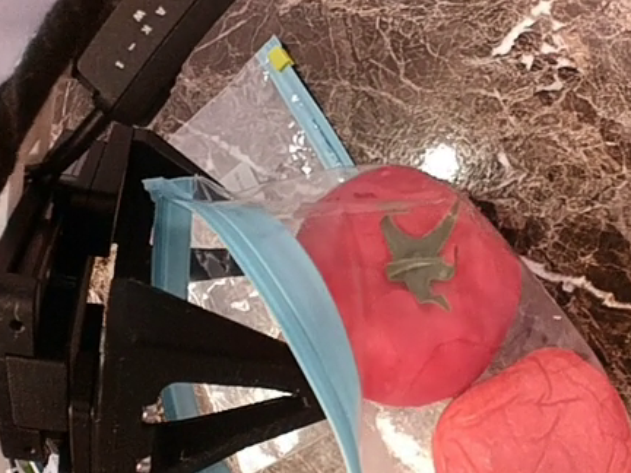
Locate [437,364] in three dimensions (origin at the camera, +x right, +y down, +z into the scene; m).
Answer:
(0.035, 0.037, 0.138)

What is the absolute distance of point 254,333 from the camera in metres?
0.124

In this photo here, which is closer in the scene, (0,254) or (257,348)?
(0,254)

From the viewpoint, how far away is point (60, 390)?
10.3 cm

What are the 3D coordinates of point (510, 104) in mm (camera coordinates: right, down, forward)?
(83, -58, 200)

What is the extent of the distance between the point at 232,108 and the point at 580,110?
186 millimetres

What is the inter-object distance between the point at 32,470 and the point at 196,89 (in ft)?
1.097

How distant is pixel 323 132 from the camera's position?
246mm

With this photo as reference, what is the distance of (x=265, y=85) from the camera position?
0.271 m

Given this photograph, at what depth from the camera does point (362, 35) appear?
0.244 meters

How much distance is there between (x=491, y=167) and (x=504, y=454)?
0.121 metres

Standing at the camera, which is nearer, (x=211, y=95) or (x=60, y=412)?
(x=60, y=412)

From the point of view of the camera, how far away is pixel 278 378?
0.415ft

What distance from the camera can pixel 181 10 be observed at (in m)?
0.099

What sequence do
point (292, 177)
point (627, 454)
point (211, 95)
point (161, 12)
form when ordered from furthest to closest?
point (211, 95) > point (292, 177) > point (627, 454) > point (161, 12)

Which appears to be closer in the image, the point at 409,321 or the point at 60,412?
the point at 60,412

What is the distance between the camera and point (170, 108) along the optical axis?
0.312 meters

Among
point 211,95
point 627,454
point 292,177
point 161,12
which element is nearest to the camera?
point 161,12

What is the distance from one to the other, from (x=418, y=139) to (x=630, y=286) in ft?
0.366

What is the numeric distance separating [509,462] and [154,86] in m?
0.134

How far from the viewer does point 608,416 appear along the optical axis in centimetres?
12.3

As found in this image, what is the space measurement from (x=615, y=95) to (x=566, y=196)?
0.163 ft

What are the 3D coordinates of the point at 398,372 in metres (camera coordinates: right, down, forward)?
(0.023, 0.038, 0.136)
